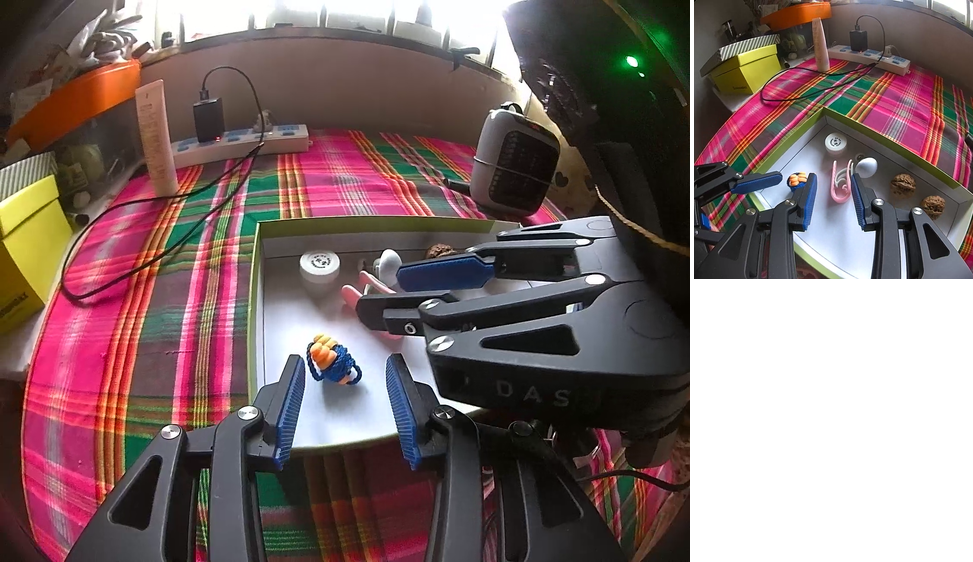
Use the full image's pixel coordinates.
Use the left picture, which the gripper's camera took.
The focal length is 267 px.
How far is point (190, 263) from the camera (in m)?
0.191
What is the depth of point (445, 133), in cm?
52.1
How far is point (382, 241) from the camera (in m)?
0.205
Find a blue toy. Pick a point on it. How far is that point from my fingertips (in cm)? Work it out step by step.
Where the fingertips would meet: pixel (344, 362), depth ≈ 13.1 cm
Blue toy: pixel (332, 366), depth ≈ 13.1 cm
Forward = object depth - fingertip depth = 13.1 - 13.1 = 0.0 cm
Right of the fingertips ≈ -0.6 cm
Down from the fingertips ≈ 0.2 cm
Distance = sqrt(forward^2 + right^2 + down^2) = sqrt(0.0^2 + (-0.6)^2 + 0.2^2) = 0.6 cm
